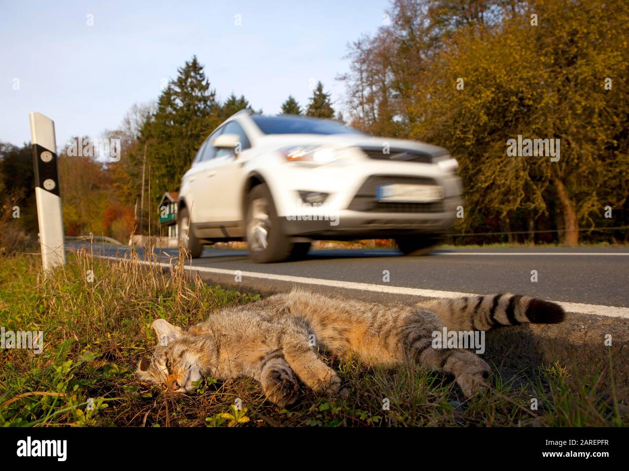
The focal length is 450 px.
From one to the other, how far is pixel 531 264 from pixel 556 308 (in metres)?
3.46

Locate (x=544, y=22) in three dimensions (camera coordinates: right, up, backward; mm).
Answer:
(9389, 8715, -18473)

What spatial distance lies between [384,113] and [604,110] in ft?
38.8

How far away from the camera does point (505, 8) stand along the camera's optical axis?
2238 cm

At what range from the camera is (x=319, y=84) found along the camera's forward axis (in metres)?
61.5

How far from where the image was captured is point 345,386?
2139 millimetres

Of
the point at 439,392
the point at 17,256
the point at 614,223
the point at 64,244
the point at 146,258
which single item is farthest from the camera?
the point at 614,223

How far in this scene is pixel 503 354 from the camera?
2.63 meters

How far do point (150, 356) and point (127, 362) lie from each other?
20 centimetres

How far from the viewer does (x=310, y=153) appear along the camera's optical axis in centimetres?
602

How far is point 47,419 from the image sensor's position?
5.93ft

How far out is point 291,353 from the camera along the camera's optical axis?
2.35m

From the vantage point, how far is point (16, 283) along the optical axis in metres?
5.45

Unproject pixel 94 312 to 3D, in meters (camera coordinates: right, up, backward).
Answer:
(-1.66, -0.58, -3.41)

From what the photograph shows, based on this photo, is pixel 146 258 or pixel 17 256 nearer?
pixel 146 258

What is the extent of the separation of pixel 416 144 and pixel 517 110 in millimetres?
14437

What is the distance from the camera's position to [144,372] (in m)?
2.46

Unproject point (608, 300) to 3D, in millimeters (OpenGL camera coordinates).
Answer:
(1988, -442, -3060)

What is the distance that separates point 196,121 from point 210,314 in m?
40.7

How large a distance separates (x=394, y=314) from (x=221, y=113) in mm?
49455

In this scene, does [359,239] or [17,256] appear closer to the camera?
[359,239]

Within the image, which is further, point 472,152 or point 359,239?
point 472,152
